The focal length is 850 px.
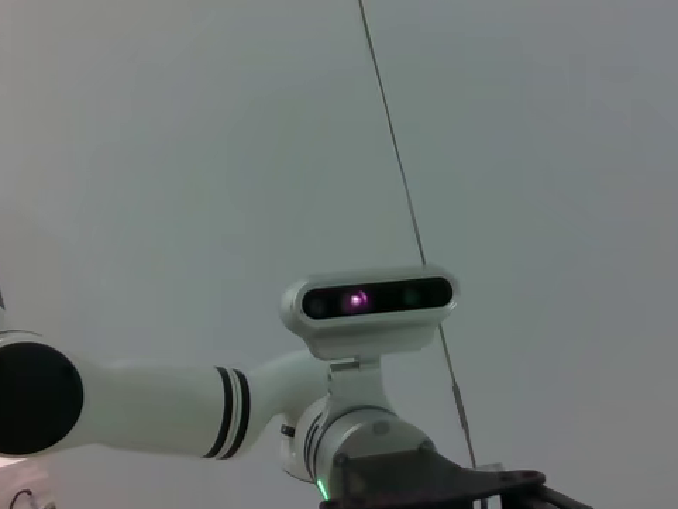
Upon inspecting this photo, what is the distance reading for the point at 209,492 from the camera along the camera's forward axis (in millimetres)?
761

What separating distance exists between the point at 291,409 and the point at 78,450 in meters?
0.29

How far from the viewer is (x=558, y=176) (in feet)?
2.60

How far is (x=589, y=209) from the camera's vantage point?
0.79 meters

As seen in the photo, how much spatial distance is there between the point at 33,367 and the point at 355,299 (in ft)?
0.58

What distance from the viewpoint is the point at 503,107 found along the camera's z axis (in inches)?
31.12

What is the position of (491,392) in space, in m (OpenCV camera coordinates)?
(0.139, 0.127, 0.781)

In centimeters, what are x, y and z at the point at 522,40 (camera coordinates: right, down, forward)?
(16.9, -19.8, 79.4)

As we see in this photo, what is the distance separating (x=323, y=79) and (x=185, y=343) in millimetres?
270

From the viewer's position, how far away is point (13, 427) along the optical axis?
46.0 centimetres

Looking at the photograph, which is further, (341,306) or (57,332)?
(57,332)

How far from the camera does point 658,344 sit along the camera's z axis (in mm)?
792

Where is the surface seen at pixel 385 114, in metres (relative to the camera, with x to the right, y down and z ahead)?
(0.043, -0.128, 0.783)

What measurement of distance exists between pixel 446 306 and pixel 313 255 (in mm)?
312

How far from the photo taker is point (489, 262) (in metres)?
0.78

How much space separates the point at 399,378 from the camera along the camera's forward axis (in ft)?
2.56

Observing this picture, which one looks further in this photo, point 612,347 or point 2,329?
point 612,347

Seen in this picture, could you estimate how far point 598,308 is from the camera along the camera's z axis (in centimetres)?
78.9

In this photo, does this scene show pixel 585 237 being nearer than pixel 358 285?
No

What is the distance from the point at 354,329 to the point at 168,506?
1.243 feet

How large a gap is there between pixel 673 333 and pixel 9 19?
667 millimetres
